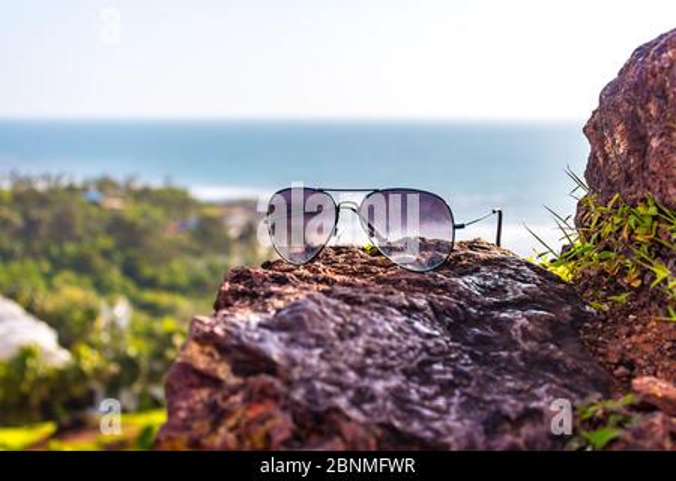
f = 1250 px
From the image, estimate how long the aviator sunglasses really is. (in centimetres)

16.0 cm

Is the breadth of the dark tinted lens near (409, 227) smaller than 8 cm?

yes

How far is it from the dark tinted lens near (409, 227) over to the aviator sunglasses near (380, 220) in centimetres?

2.2 cm

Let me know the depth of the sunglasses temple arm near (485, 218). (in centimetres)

89.2 cm

